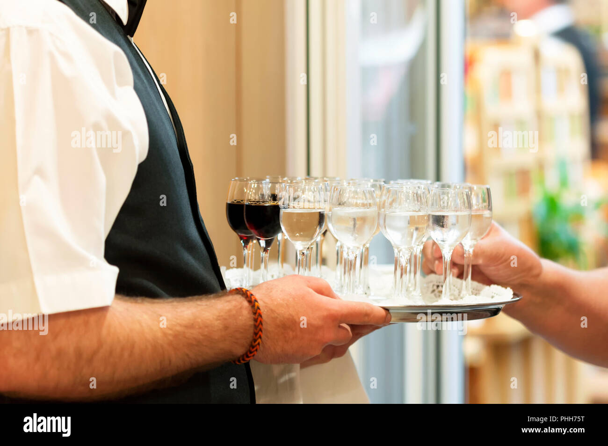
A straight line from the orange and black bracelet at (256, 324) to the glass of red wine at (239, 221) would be 174 mm long.
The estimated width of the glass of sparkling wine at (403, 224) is 44 mm.
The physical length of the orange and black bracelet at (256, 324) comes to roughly 60 mm.
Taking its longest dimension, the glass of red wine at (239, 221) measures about 114 mm.
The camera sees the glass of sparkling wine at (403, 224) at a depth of 833 mm.
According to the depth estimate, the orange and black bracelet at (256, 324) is 752 mm from the camera.
